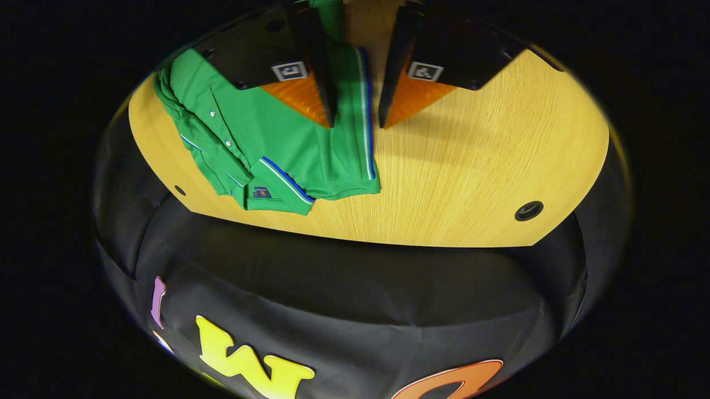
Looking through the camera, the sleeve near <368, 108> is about 4.9 inches away.
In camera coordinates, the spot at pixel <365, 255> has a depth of 12.9 inches.
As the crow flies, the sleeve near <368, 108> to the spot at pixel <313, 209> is 7.4 inches.
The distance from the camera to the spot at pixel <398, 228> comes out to 10.5 inches.
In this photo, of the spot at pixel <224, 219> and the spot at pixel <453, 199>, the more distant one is the spot at pixel <224, 219>.
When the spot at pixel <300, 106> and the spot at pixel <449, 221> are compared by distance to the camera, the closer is the spot at pixel <300, 106>.
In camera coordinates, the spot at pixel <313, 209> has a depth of 10.5 inches.
